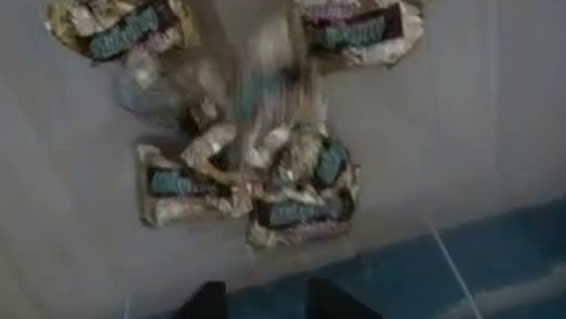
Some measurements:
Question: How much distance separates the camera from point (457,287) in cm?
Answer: It's roughly 25.7 centimetres from the lens.

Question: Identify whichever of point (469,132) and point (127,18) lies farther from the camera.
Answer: Point (469,132) is the farther one.

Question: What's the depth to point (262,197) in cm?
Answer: About 21.4 centimetres.

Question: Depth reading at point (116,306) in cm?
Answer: 25.0 centimetres or so.

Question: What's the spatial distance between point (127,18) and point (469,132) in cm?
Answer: I get 14.5 centimetres.

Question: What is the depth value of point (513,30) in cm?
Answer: Depth: 22.0 centimetres.

